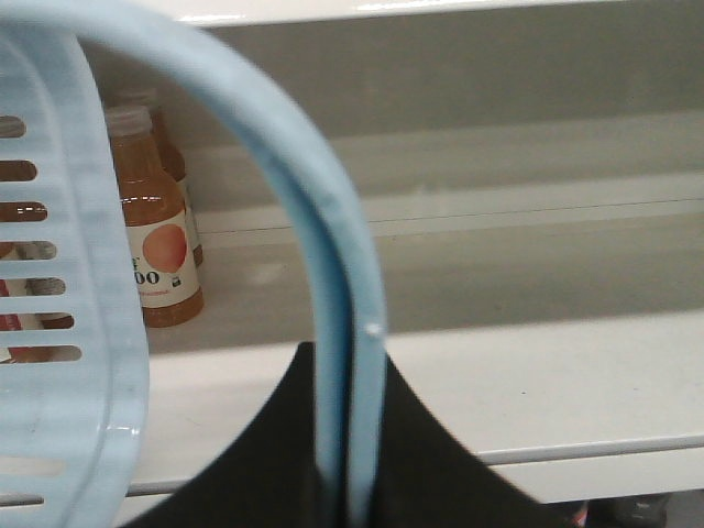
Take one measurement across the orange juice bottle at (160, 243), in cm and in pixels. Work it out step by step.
True size ≈ 19.0 cm
Edges: (133, 106), (176, 323)
Apparent size = √((176 − 133)² + (323 − 106)²) = 221 px
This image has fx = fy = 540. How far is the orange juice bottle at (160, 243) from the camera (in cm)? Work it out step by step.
Depth = focal length × true size ÷ apparent size = 540 × 19.0 ÷ 221 = 46.4 cm
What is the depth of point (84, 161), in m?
0.21
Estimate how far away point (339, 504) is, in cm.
8.1
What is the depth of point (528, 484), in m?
0.35
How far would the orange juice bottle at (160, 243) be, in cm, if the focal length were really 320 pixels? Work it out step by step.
Depth = focal length × true size ÷ apparent size = 320 × 19.0 ÷ 221 = 27.5 cm
